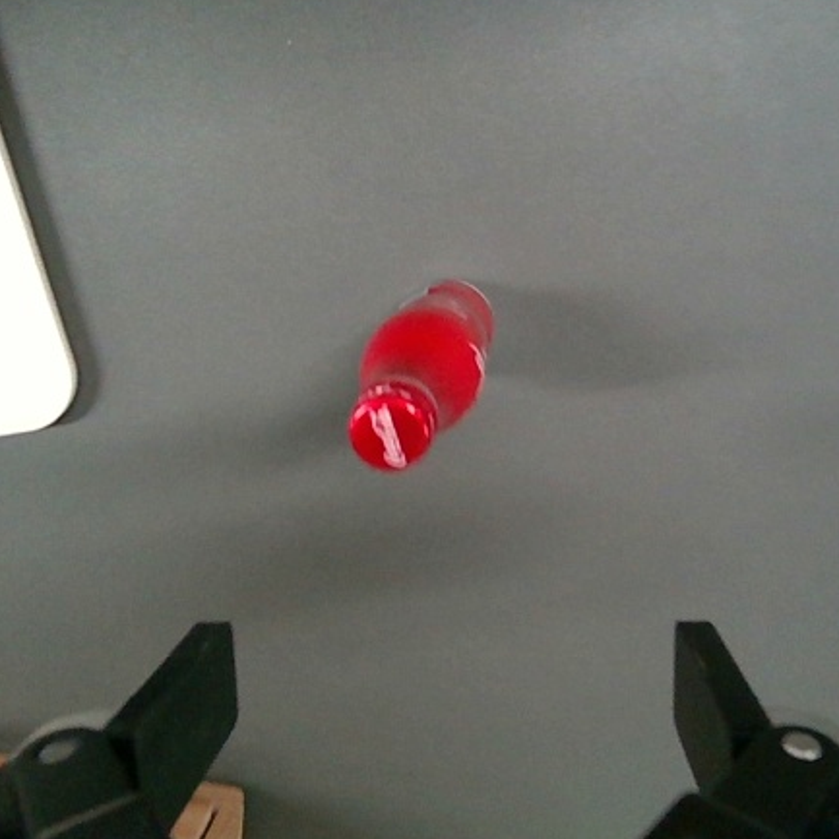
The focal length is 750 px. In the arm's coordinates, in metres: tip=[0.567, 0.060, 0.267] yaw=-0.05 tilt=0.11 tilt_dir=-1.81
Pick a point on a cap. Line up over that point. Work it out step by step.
Cap: pixel (390, 427)
Going straight down, the gripper lands at: (486, 362)
Offset right in the image ≈ -0.024 m
Offset up in the image ≈ 0.020 m (measured parallel to the ground, though from here the point appears below the landing spot)
Image right, in the arm's axes = (cos(yaw), sin(yaw)) = (cos(-0.05), sin(-0.05)) = (0.999, -0.050)
Image up, in the arm's axes = (-sin(yaw), cos(yaw)) = (0.050, 0.999)
Move = offset right × image right + offset up × image up = -0.024 × (0.999, -0.050) + 0.020 × (0.050, 0.999) = (-0.023, 0.021) m
New position = tip + move = (0.567, 0.060) + (-0.023, 0.021) = (0.544, 0.081) m
Distance to move = √((-0.023)² + 0.021²) = 0.031 m
Lined up before the move (within 0.02 m)? 0.031 ≥ 0.02, so no
